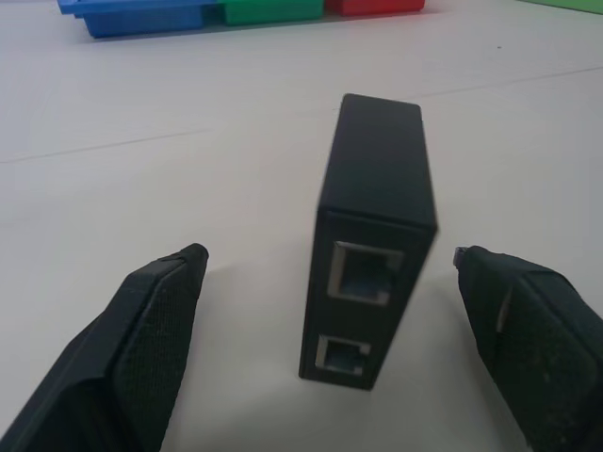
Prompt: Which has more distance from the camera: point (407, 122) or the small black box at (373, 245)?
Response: Point (407, 122) is further.

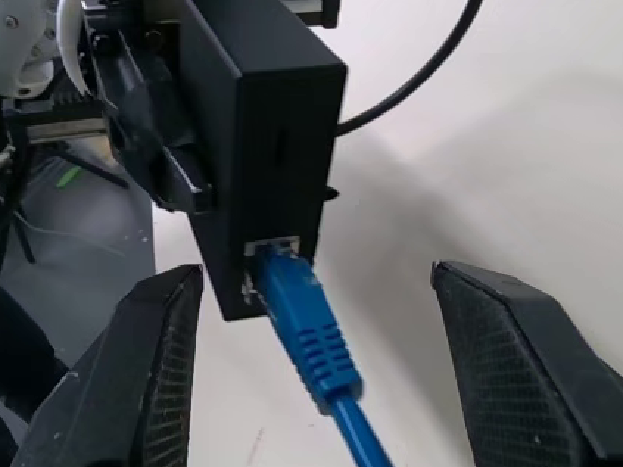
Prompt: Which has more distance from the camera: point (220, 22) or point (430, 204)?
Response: Point (430, 204) is further.

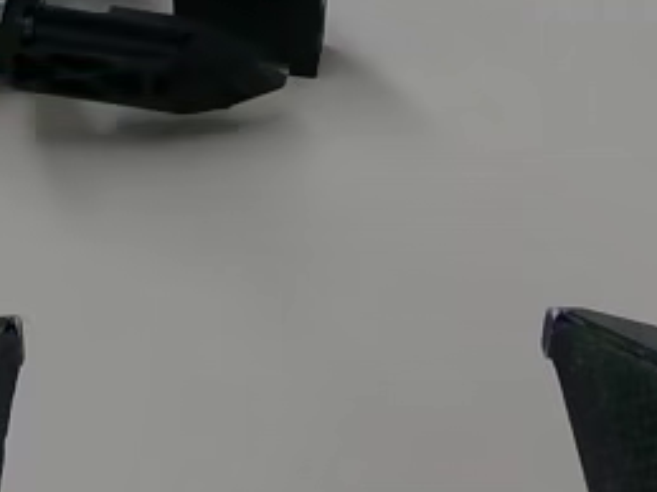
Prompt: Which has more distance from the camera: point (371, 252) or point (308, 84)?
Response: Point (308, 84) is further.

